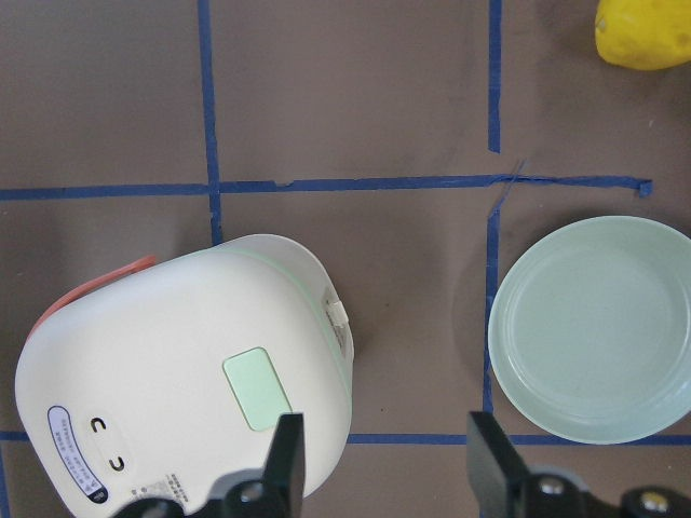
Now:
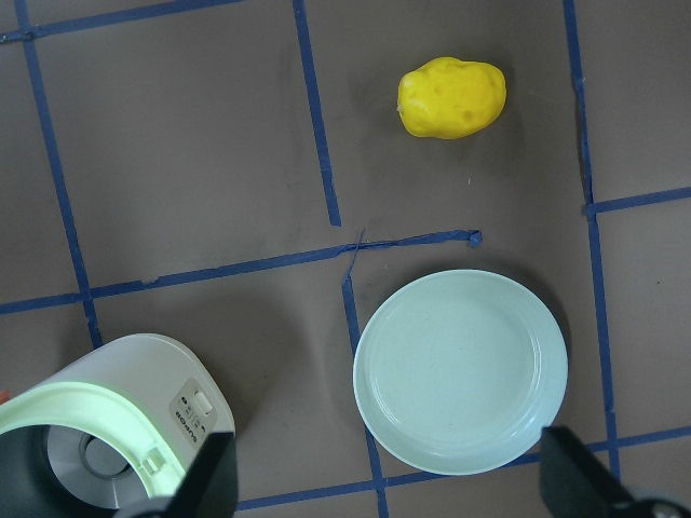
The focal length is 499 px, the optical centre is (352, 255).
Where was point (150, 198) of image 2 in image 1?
[300, 93]
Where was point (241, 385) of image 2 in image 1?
[360, 311]
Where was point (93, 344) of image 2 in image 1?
[212, 241]
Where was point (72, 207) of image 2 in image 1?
[216, 92]
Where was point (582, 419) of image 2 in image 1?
out of view
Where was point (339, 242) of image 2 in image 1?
[494, 170]
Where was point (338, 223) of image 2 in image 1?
[497, 150]
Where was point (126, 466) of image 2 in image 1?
hidden
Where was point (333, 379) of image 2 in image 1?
[459, 319]
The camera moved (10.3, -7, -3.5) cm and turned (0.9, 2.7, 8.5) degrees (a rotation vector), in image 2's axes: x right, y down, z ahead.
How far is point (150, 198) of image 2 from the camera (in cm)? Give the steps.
Match in image 1: (300, 93)
Lens distortion: small
With the camera's turn undone = (300, 93) rotated by (-0.9, -2.7, -8.5) degrees = (254, 112)
Shift in x = 254 - 150 = 104 px
Pixels from centre = 254 - 352 = -98 px
Depth = (focal length × move right - pixels from centre × move ahead) / shift = (499 × 10.3 - (-98) × (-3.5)) / 104 = (5139.7 - 343) / 104 = 4796.7 / 104 = 46.1 cm
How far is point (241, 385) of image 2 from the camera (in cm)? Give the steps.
Match in image 1: (360, 311)
Lens distortion: small
With the camera's turn undone = (360, 311) rotated by (-0.9, -2.7, -8.5) degrees = (345, 319)
Shift in x = 345 - 241 = 104 px
Pixels from centre = 345 - 352 = -7 px
Depth = (focal length × move right - pixels from centre × move ahead) / shift = (499 × 10.3 - (-7) × (-3.5)) / 104 = (5139.7 - 24.5) / 104 = 5115.2 / 104 = 49.2 cm
